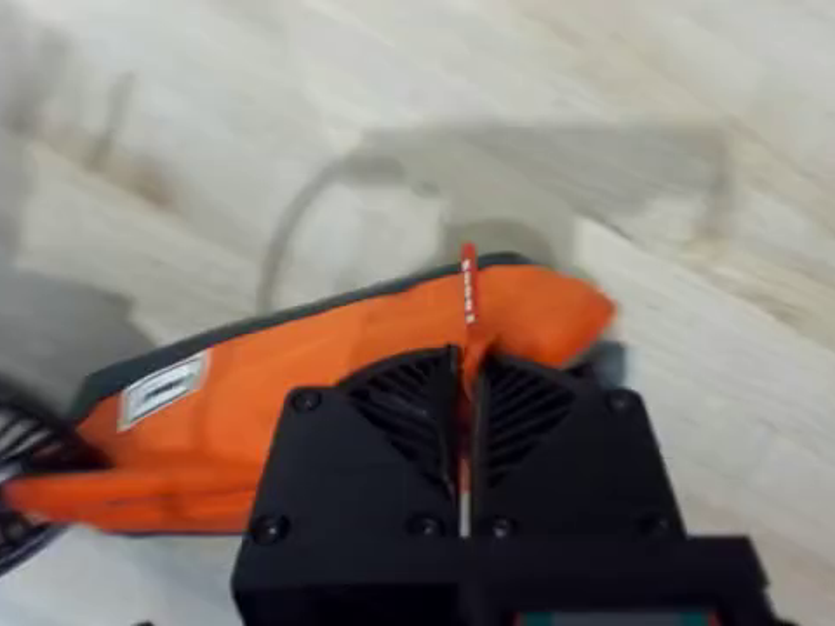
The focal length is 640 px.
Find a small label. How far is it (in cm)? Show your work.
Position in the image: (169, 383)
Opposite edges: (120, 412), (204, 363)
Span in the image = √((204 - 120)² + (412 - 363)²) = 97 px
True span ≈ 3.7 cm
Depth = focal length · true span / span in the image = 640 · 3.7 / 97 = 24.4 cm
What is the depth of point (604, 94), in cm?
28.0
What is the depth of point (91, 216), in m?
0.278
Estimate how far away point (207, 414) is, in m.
0.231
